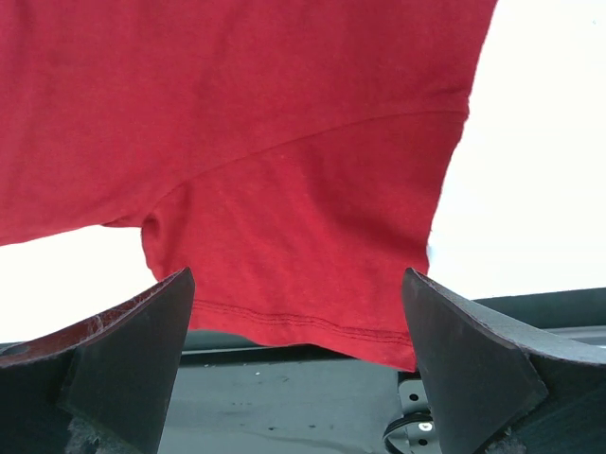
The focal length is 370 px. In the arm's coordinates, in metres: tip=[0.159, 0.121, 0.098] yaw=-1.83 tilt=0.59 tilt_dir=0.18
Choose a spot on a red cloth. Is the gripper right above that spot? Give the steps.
Red cloth: at (275, 137)
Going straight down, the gripper lands at: (336, 217)
Error right in the image ≈ -0.037 m
Error up in the image ≈ 0.047 m
Image right, in the arm's axes = (cos(yaw), sin(yaw)) = (cos(-1.83), sin(-1.83)) = (-0.256, -0.967)
Image up, in the arm's axes = (-sin(yaw), cos(yaw)) = (0.967, -0.256)
Move = error right × image right + error up × image up = -0.037 × (-0.256, -0.967) + 0.047 × (0.967, -0.256) = (0.055, 0.024) m
Goal = tip + move = (0.159, 0.121) + (0.055, 0.024) = (0.214, 0.145) m
Distance to move = √(0.055² + 0.024²) = 0.060 m
Lined up (within 0.02 m)? 0.060 ≥ 0.02, so no
